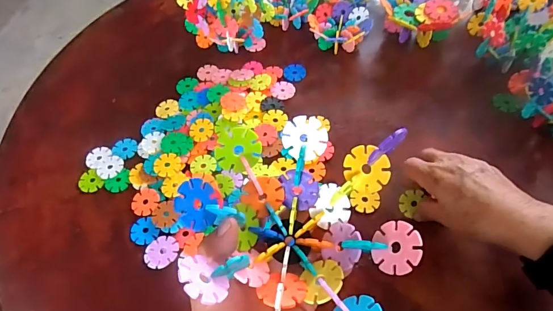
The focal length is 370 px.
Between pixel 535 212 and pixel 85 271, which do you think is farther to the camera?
pixel 85 271

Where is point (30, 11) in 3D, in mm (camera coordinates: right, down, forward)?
(-1001, -585, 1507)

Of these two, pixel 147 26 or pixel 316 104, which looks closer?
pixel 316 104

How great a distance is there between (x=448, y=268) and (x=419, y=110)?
0.205m

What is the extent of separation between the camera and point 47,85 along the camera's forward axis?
0.529 metres

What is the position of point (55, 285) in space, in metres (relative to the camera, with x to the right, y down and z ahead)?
(-0.222, 0.131, 0.372)

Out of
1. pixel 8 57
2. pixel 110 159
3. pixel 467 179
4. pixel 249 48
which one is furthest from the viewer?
pixel 8 57

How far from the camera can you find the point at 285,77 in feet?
1.707

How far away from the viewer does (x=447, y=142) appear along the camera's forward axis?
0.446 meters

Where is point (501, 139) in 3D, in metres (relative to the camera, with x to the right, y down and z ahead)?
(0.266, -0.019, 0.440)

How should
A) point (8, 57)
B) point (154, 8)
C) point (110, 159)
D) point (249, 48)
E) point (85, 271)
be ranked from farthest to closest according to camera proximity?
1. point (8, 57)
2. point (154, 8)
3. point (249, 48)
4. point (110, 159)
5. point (85, 271)

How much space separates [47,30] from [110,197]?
1334mm

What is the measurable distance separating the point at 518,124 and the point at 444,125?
8.1 centimetres

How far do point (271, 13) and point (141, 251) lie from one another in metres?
0.366

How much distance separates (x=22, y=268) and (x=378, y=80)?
0.473 metres

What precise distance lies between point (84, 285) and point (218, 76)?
309 mm

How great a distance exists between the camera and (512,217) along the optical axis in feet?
0.946

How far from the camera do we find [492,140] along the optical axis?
0.442 m

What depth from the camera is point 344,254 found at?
25.1cm

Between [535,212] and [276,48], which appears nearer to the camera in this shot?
[535,212]

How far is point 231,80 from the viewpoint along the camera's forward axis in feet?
1.695

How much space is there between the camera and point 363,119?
470mm

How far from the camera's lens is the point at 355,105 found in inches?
19.08
